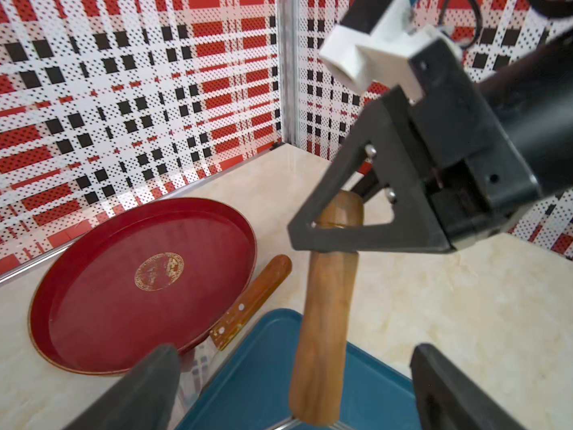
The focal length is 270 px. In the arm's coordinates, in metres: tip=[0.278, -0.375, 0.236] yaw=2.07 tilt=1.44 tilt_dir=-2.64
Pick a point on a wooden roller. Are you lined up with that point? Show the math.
Wooden roller: at (320, 358)
Going straight down, the gripper lands: below the image
Error right in the image ≈ 0.013 m
Error up in the image ≈ 0.022 m
Image right, in the arm's axes = (cos(yaw), sin(yaw)) = (cos(2.07), sin(2.07)) = (-0.479, 0.878)
Image up, in the arm's axes = (-sin(yaw), cos(yaw)) = (-0.878, -0.479)
Move = error right × image right + error up × image up = 0.013 × (-0.479, 0.878) + 0.022 × (-0.878, -0.479) = (-0.026, 0.001) m
Target = tip + move = (0.278, -0.375) + (-0.026, 0.001) = (0.252, -0.374) m
Distance to move = √((-0.026)² + 0.001²) = 0.026 m
Lined up (within 0.02 m)? 0.026 ≥ 0.02, so no
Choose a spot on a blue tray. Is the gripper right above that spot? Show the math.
Blue tray: at (242, 403)
Going straight down, the gripper lands: below the image
Error right in the image ≈ -0.056 m
Error up in the image ≈ 0.073 m
Image right, in the arm's axes = (cos(yaw), sin(yaw)) = (cos(2.07), sin(2.07)) = (-0.479, 0.878)
Image up, in the arm's axes = (-sin(yaw), cos(yaw)) = (-0.878, -0.479)
Move = error right × image right + error up × image up = -0.056 × (-0.479, 0.878) + 0.073 × (-0.878, -0.479) = (-0.037, -0.084) m
Target = tip + move = (0.278, -0.375) + (-0.037, -0.084) = (0.241, -0.459) m
Distance to move = √((-0.037)² + (-0.084)²) = 0.092 m
Lined up (within 0.02 m)? 0.092 ≥ 0.02, so no
